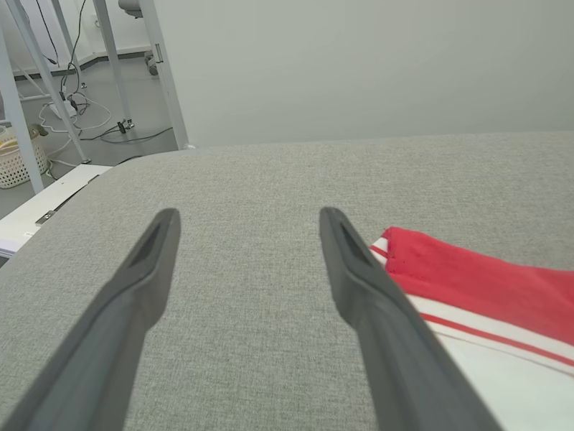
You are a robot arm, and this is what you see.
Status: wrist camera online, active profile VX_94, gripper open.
Input: Hey, which is nearer the camera, the point at [536, 140] or the point at [534, 338]?
Output: point at [534, 338]
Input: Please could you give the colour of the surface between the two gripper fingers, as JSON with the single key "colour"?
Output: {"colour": "grey"}
Input: Range to the white basket at [6, 161] (millimeters)? Just the number.
Output: 1137
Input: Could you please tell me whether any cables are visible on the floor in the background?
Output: Yes, there are.
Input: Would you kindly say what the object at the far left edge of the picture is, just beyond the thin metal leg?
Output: It is a light-coloured basket with holes in its sides.
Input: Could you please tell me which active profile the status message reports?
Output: VX_94
